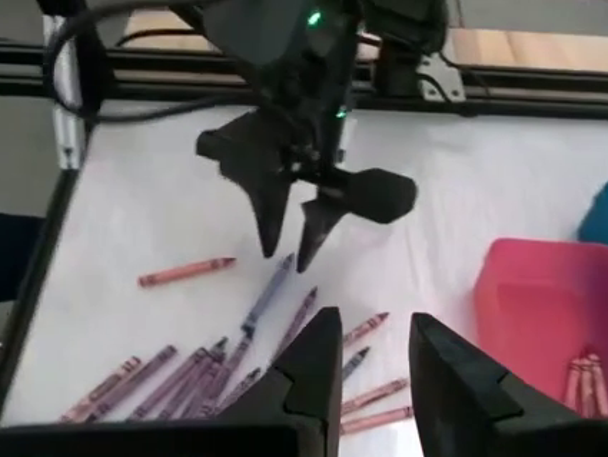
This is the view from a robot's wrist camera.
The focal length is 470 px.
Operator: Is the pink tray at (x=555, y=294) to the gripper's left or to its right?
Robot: Right.
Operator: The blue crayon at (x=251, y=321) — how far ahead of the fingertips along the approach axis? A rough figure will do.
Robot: Approximately 0.28 meters.
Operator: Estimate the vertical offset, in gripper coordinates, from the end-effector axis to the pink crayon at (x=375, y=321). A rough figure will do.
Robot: Down by 0.16 meters.
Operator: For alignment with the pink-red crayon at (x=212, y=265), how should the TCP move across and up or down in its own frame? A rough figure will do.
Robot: Left by 0.13 meters / down by 0.11 meters.
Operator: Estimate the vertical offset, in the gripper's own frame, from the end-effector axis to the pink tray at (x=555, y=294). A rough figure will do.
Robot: Down by 0.15 meters.
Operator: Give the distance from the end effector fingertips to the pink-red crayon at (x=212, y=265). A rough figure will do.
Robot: Approximately 0.36 meters.
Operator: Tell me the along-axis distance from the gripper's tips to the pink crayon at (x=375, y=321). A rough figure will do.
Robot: Approximately 0.29 meters.
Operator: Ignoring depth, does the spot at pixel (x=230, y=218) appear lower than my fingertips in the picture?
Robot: No.
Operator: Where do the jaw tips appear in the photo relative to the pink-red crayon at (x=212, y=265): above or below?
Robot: Below.
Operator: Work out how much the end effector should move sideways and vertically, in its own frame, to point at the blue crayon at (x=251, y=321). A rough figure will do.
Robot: Left by 0.09 meters / down by 0.15 meters.
